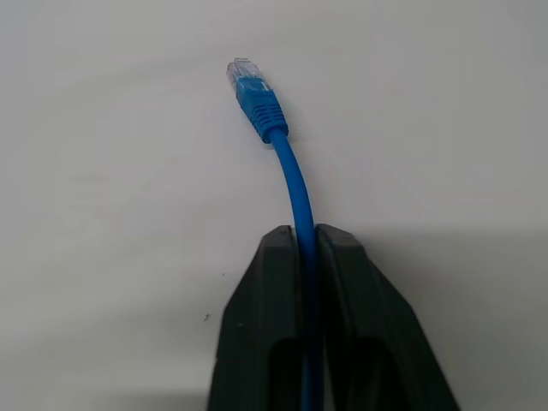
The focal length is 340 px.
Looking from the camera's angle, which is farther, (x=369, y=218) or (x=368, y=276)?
(x=369, y=218)

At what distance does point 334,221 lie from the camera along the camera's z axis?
105 millimetres

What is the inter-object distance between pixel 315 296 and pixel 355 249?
0.63 inches

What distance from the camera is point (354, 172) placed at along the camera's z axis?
0.112 m

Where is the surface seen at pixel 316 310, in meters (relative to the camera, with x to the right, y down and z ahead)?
(0.011, 0.025, 0.081)

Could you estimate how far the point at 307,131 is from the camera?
4.76 inches

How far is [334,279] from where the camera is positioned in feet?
0.229

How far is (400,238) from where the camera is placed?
10.0cm

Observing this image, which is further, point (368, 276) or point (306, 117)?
point (306, 117)

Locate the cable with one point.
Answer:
[291,183]

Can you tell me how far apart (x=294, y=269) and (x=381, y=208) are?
0.150ft

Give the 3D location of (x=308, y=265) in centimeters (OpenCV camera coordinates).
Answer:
(1.0, 1.5, 8.5)

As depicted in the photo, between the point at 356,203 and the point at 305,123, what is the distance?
0.118ft

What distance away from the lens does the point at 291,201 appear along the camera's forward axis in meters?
0.095

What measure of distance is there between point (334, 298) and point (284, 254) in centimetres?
1.4

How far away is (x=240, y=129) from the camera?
125 mm

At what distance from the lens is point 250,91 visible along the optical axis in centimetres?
11.3
